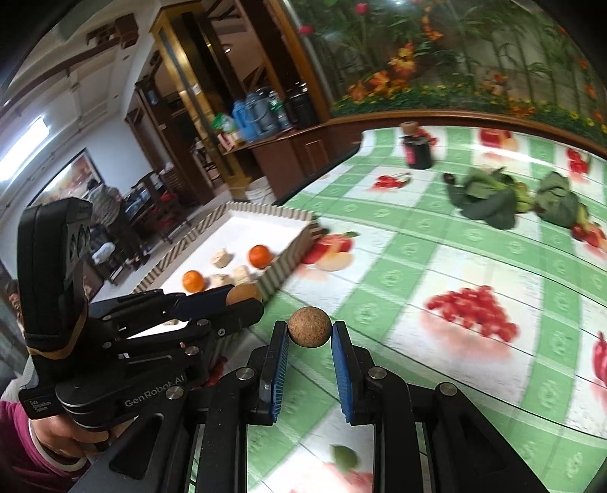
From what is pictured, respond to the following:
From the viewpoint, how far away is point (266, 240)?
0.36m

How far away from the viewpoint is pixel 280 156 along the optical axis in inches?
57.12

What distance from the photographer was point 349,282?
0.25m

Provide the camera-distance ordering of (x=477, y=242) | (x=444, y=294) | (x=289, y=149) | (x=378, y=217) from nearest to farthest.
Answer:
(x=444, y=294), (x=477, y=242), (x=378, y=217), (x=289, y=149)

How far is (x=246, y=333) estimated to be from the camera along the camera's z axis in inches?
9.73

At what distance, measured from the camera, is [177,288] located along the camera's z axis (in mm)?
347

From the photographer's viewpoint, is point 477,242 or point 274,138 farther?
point 274,138

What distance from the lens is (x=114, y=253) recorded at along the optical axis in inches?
105.94

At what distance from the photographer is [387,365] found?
6.75 inches

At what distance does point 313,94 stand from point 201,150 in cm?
341.3

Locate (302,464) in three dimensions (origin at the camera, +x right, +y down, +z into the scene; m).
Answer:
(-0.001, 0.145, 0.130)

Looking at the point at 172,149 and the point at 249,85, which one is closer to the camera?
the point at 249,85

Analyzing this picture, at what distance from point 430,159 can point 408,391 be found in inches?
17.74

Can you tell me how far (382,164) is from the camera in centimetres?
45.1

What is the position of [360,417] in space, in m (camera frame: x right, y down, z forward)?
(0.019, 0.048, 0.064)

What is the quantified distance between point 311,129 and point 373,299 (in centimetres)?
135.5

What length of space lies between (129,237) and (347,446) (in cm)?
373.9

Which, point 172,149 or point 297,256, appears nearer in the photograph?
point 297,256

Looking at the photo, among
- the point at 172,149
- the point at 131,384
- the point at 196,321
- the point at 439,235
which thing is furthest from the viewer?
the point at 172,149

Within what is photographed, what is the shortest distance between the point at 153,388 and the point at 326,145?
5.047 ft

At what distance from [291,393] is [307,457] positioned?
5.9cm

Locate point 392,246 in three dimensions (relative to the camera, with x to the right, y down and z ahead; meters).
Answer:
(0.105, -0.028, 0.266)

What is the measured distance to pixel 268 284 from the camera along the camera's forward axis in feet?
0.88
